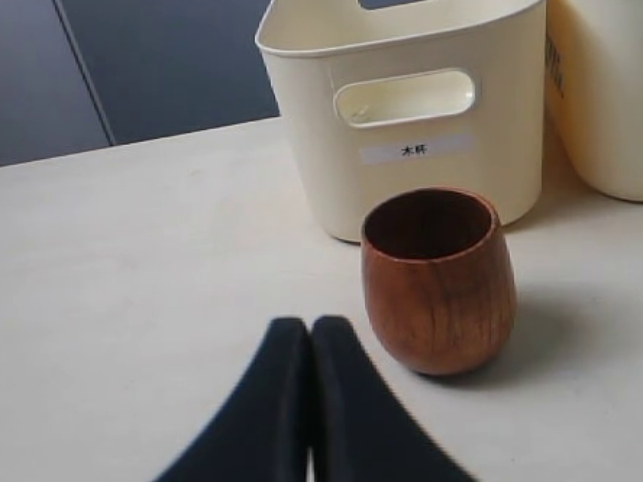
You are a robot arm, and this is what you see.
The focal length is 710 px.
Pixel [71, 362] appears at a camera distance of 461 millimetres.
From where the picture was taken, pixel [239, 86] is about 1064 millimetres away.
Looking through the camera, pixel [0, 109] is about 1057 millimetres away.
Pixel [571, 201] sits 512 millimetres from the camera.
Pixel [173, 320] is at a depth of 478 millimetres.
